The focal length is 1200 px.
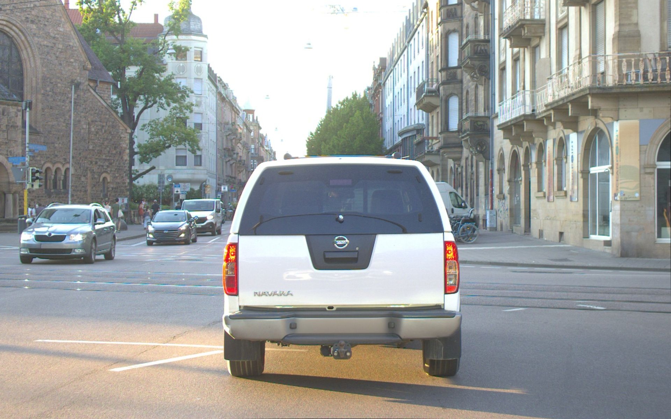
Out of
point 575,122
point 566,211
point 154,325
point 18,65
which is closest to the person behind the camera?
point 154,325

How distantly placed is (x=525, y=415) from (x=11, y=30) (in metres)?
69.6

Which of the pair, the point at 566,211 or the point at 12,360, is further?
the point at 566,211

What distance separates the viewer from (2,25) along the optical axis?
72.4 m

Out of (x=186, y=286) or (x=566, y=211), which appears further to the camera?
(x=566, y=211)

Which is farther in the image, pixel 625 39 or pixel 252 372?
pixel 625 39

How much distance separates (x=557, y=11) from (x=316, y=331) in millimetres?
37362

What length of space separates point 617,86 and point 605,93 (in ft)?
1.23

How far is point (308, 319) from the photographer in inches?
329

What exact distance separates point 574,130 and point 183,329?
26626mm

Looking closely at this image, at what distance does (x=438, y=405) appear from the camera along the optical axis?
28.8 ft

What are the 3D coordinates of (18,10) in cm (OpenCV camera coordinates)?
(-1917, -1177, 7298)

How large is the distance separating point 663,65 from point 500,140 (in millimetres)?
24414

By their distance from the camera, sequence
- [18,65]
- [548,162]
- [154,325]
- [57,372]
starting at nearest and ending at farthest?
[57,372] < [154,325] < [548,162] < [18,65]

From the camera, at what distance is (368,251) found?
27.5 feet

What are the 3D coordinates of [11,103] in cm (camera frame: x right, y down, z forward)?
(-1656, -521, 6149)

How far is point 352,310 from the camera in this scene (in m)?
8.34

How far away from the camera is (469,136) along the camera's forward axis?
67408 mm

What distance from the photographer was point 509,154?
54788 millimetres

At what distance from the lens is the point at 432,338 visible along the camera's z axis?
8280 millimetres

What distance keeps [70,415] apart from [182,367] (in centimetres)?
228

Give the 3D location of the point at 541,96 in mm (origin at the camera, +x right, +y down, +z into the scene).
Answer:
(7487, -3878, 43001)

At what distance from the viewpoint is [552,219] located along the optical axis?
4451cm
